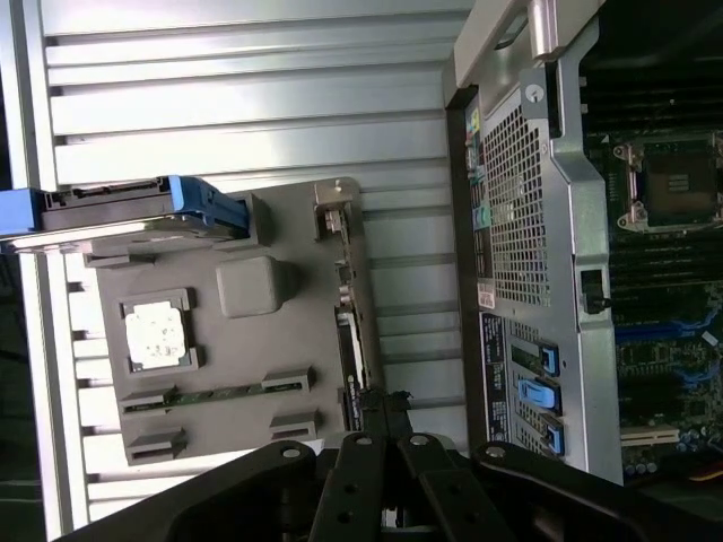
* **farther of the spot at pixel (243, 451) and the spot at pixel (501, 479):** the spot at pixel (243, 451)
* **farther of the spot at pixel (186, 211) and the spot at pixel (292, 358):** the spot at pixel (292, 358)
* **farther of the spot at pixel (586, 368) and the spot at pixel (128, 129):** the spot at pixel (128, 129)
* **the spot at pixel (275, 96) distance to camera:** 360 mm
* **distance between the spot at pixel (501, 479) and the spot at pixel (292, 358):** 280 mm
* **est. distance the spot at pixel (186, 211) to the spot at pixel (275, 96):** 190 mm
